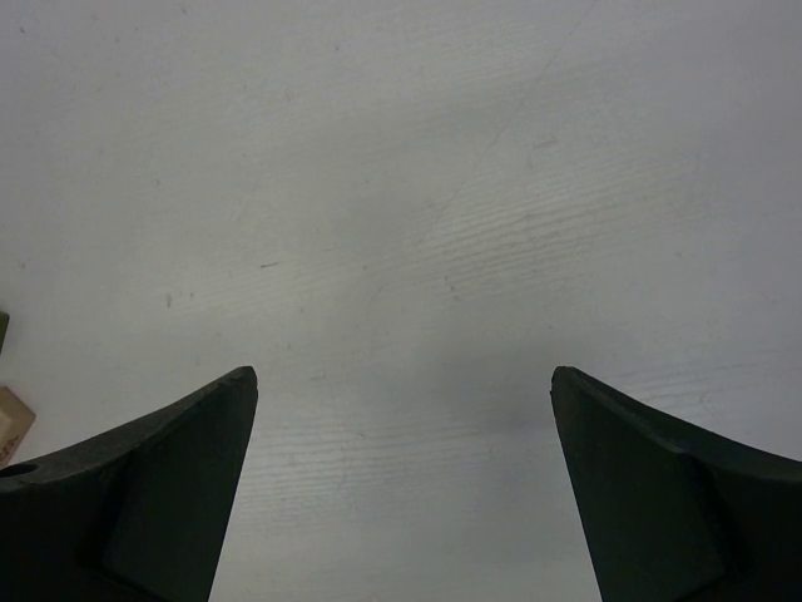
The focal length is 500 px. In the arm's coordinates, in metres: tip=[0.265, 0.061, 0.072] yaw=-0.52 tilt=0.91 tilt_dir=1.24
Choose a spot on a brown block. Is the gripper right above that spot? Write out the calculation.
Brown block: at (18, 419)
Going straight down, the gripper lands at: (449, 349)
Offset right in the picture ≈ -0.243 m
Offset up in the picture ≈ -0.043 m
Picture right, in the arm's axes = (cos(yaw), sin(yaw)) = (cos(-0.52), sin(-0.52)) = (0.868, -0.497)
Picture up, in the arm's axes = (-sin(yaw), cos(yaw)) = (0.497, 0.868)
Move = offset right × picture right + offset up × picture up = -0.243 × (0.868, -0.497) + (-0.043) × (0.497, 0.868) = (-0.232, 0.083) m
Target = tip + move = (0.265, 0.061) + (-0.232, 0.083) = (0.033, 0.144) m
Length of the move = √((-0.232)² + 0.083²) = 0.246 m
Lined up (within 0.02 m)? 0.246 ≥ 0.02, so no
